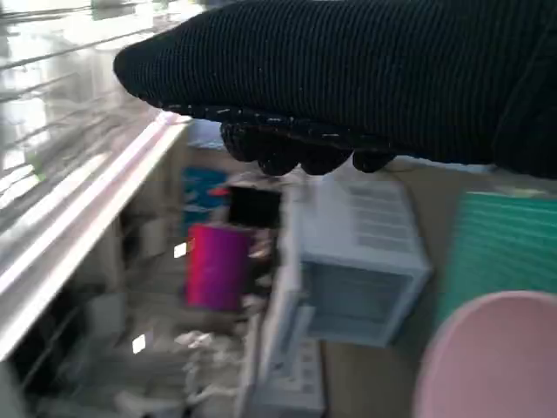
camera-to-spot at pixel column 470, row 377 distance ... 230 mm.
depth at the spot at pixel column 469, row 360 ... 231 mm.
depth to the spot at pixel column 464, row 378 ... 231 mm.
